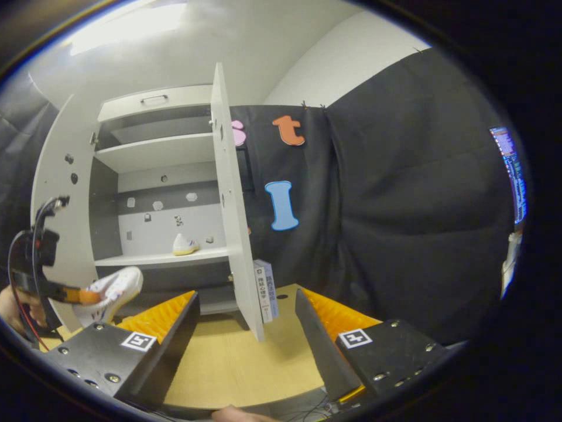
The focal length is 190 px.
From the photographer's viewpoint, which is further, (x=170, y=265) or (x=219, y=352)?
(x=170, y=265)

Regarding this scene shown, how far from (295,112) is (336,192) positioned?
70.7 centimetres

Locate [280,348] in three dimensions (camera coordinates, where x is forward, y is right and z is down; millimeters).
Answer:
(409, 24, 449)

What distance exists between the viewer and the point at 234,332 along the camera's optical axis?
497 millimetres

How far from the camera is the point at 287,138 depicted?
3.745 feet

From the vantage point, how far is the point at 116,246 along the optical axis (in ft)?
1.812

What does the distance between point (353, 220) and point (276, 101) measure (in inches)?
72.84

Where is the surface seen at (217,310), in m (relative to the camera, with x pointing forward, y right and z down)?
(0.466, -0.177, 0.340)

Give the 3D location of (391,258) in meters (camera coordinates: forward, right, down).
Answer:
(0.860, 0.609, 0.274)

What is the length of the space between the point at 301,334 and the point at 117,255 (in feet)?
2.646

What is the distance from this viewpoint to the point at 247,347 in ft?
1.340

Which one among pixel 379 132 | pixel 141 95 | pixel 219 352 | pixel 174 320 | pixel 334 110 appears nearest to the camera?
pixel 174 320

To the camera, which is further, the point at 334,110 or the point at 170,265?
the point at 334,110

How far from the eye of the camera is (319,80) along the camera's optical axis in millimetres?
1241

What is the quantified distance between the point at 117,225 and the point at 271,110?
1249mm

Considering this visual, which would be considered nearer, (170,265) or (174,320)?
(174,320)

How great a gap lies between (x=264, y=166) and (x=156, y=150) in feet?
2.084

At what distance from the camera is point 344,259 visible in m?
1.190

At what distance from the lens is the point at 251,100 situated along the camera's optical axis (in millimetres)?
2206

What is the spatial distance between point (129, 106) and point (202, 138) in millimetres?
384

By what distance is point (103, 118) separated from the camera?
394mm

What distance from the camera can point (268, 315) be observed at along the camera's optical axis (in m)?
0.613

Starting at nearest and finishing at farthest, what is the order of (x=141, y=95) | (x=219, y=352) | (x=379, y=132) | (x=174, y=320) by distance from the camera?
(x=174, y=320)
(x=219, y=352)
(x=141, y=95)
(x=379, y=132)
